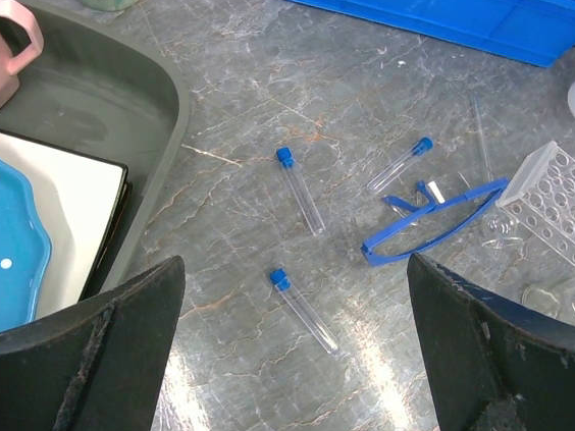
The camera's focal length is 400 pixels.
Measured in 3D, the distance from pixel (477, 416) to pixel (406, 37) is 432 mm.
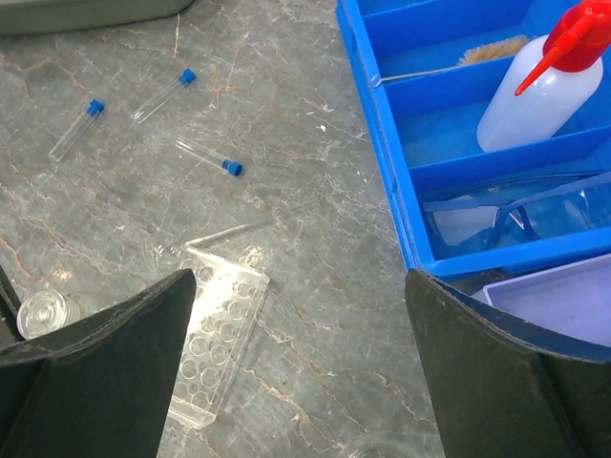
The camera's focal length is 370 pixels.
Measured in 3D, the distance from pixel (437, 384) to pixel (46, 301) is 282 mm.
